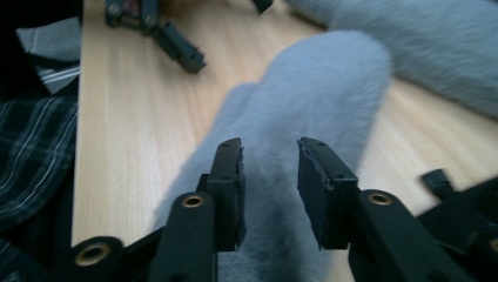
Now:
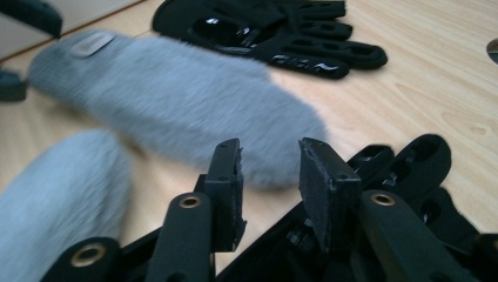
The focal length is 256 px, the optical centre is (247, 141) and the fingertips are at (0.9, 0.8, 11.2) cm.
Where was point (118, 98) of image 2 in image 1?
[377, 8]
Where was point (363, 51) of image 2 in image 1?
out of view
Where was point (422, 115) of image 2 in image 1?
out of view
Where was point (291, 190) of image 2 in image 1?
out of view
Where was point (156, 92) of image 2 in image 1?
[419, 9]
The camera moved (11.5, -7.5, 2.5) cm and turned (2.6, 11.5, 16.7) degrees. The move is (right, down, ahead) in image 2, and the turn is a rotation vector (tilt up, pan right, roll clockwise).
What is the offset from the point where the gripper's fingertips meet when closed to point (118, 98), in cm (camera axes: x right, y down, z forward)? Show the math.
Same point in image 1: (377, 8)
Lens distortion: small
Without the rotation = (377, 8) rotated by (-2.6, -11.5, -16.7) degrees = (279, 8)
Parallax in x = 279 - 118 = 161 px
Pixels from centre = 279 - 247 = 32 px
Depth = (focal length × move right - pixels from centre × move ahead) / parallax = (256 × 11.5 - 32 × 2.5) / 161 = (2944 - 80) / 161 = 2864 / 161 = 17.8 cm
Right of the camera ≈ -9.1 cm
Down from the camera ≈ -3.1 cm
From the fingertips = (right, down, depth) - fingertips = (-9.1, -3.1, 17.8) - (0.9, 0.8, 11.2) = (-10.0, -3.9, 6.6) cm
Between the fingers? no
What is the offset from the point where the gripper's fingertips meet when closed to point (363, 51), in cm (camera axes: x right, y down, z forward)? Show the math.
Same point in image 1: out of view, so can't triangulate
Depth by eye ≈ 21.2 cm
Right of the camera ≈ 9.7 cm
Down from the camera ≈ -7.6 cm
From the fingertips = (right, down, depth) - fingertips = (9.7, -7.6, 21.2) - (0.9, 0.8, 11.2) = (8.8, -8.4, 10.0) cm
Between the fingers? no
